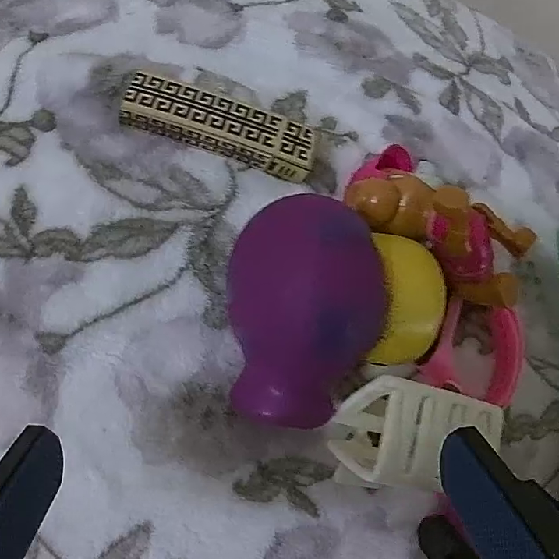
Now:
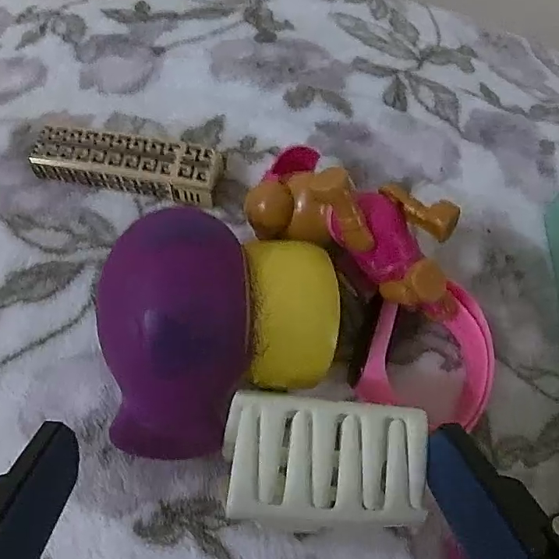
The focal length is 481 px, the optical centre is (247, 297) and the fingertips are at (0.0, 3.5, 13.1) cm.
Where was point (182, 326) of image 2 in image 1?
[334, 310]
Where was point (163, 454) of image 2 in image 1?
[287, 419]
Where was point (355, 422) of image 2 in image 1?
[432, 403]
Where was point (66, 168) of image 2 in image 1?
[160, 121]
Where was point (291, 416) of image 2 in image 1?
[390, 394]
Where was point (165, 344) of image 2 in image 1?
[316, 324]
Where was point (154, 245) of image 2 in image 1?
[300, 230]
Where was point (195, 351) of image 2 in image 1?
[341, 333]
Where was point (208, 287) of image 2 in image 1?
[355, 278]
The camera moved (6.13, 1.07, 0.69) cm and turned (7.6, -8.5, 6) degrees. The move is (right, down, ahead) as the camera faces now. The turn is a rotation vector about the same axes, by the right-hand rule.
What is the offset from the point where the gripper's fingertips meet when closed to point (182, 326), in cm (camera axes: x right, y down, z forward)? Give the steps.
In image 1: (334, 310)
Lens distortion: small
Corrected for the turn = (334, 310) rotated by (-7.6, 8.5, -6) degrees = (416, 363)
Disparity in x = 416 - 182 = 234 px
Pixels from centre = 416 - 247 = 169 px
Depth = (focal length · move right - pixels from centre · move ahead) / disparity = (481 · 6.13 - 169 · 0.69) / 234 = (2948.53 - 116.61) / 234 = 2831.92 / 234 = 12.1 cm
Right of the camera = (x - centre x) · depth / focal length = (182 - 247) · 12.1 / 481 = -1.6 cm
Down from the camera = (y - centre y) · depth / focal length = (326 - 297) · 12.1 / 481 = 0.7 cm
Offset = (right, down, depth) - fingertips = (-1.6, 0.7, 12.1) - (0.0, 3.5, 13.1) = (-1.6, -2.8, -1.0) cm
Is that point where the fingertips would close? no
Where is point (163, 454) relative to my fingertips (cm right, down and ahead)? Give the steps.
In image 1: (287, 419)
Lens distortion: small
Corrected for the turn = (287, 419) rotated by (-7.6, 8.5, -6) degrees = (381, 485)
Disparity in x = 381 - 163 = 218 px
Pixels from centre = 381 - 247 = 134 px
Depth = (focal length · move right - pixels from centre · move ahead) / disparity = (481 · 6.13 - 134 · 0.69) / 218 = (2948.53 - 92.46) / 218 = 2856.07 / 218 = 13.1 cm
Right of the camera ≈ -2.4 cm
Down from the camera ≈ 4.5 cm
Offset = (right, down, depth) - fingertips = (-2.4, 4.5, 13.1) - (0.0, 3.5, 13.1) = (-2.4, 1.0, 0.0) cm
Is that point where the fingertips would close? maybe
